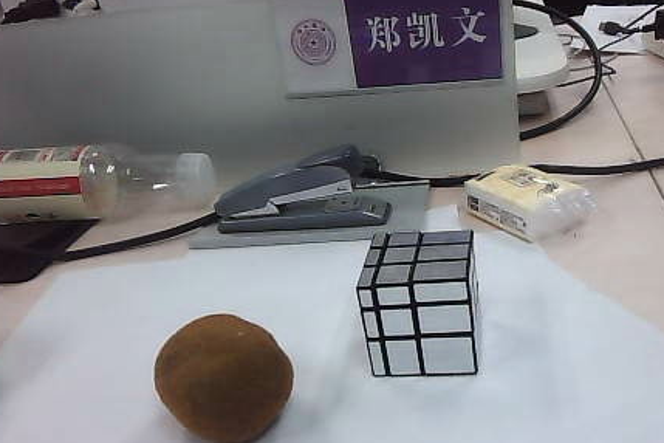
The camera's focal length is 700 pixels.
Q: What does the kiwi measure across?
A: Around 0.068 meters, I'd say.
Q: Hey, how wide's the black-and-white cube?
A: I'd say 0.060 meters.
